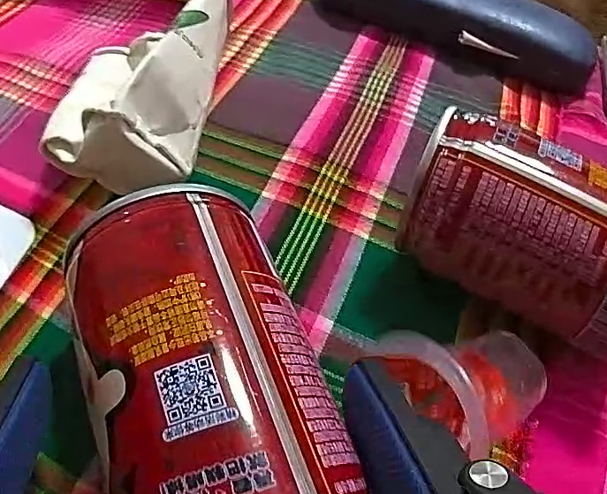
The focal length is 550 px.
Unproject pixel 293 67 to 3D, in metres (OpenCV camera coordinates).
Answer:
(-0.002, -0.078, 0.230)

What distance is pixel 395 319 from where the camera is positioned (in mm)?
161

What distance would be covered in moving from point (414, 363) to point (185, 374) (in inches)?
2.06

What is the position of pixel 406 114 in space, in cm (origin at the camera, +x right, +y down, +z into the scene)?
(4.4, -5.4, 21.9)

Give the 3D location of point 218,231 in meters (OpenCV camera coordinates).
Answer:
(-0.018, -0.003, 0.114)

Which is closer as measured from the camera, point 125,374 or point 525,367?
point 125,374

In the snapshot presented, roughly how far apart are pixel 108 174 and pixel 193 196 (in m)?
0.055

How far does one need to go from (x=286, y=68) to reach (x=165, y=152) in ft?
0.310

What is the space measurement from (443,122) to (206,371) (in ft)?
0.313

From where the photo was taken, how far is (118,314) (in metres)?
0.103

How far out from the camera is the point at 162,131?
0.517 feet

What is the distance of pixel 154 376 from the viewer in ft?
0.311

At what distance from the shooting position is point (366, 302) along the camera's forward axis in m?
0.164

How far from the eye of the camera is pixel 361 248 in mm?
175

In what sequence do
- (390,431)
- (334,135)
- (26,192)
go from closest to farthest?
1. (390,431)
2. (26,192)
3. (334,135)

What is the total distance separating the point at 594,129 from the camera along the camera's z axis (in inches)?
8.95

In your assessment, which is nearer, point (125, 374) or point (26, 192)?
point (125, 374)

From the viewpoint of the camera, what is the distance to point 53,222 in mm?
168

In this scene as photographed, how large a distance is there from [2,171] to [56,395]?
0.095 metres

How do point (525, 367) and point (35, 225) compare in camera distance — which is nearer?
point (525, 367)

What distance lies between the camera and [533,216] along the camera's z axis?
0.132 metres

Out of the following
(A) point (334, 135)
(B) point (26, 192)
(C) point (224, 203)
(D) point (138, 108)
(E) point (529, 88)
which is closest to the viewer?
(C) point (224, 203)

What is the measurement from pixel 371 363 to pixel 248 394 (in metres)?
0.031
